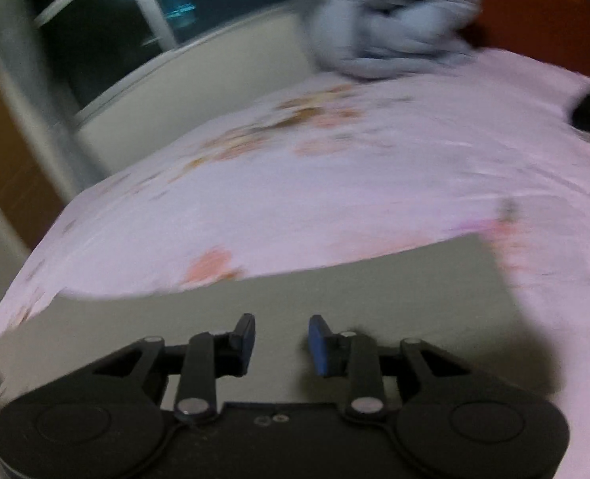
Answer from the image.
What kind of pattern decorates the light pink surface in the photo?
A floral pattern
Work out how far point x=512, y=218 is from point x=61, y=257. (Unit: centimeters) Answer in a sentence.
My estimate is 94.4 centimeters.
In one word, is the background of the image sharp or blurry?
Blurry
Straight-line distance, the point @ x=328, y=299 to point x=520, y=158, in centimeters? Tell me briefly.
approx 28.6 centimeters
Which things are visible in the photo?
A black gripper, a flat grey cloth, a pink sheet, a bundled grey-blue fabric and a window are visible.
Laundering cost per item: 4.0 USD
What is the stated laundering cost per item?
4.0 USD
